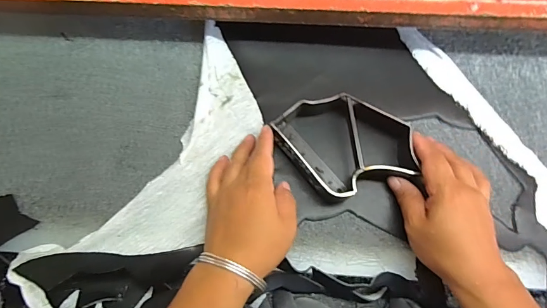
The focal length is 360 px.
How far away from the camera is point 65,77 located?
0.42 metres

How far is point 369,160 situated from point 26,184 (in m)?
0.37

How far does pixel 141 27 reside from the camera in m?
0.45

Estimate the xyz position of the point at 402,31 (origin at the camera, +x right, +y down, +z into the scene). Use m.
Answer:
(0.154, -0.149, 0.458)

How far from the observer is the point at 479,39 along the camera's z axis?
46.2 cm

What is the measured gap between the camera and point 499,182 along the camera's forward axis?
0.40 metres

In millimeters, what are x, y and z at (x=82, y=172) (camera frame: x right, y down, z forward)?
(-211, 21, 382)

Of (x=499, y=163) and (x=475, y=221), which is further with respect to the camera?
(x=499, y=163)

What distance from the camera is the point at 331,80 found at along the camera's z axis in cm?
43.3

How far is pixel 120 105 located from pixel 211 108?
109 millimetres

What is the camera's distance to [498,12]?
15.41 inches

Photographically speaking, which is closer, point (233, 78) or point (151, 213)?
point (151, 213)

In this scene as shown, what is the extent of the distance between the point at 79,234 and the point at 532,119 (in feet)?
1.67

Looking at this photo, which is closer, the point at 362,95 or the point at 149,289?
the point at 149,289

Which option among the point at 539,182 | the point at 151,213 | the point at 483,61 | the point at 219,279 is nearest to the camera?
the point at 219,279

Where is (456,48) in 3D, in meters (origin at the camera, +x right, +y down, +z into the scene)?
(0.216, -0.126, 0.455)

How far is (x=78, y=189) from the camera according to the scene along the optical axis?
0.37m

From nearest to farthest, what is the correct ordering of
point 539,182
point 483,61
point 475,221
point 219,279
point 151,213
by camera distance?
point 219,279
point 475,221
point 151,213
point 539,182
point 483,61

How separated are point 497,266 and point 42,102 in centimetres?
49.2

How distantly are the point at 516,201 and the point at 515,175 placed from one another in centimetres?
2.9

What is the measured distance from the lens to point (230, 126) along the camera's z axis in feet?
1.31

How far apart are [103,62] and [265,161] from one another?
24.7cm

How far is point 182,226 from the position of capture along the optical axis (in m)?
0.36
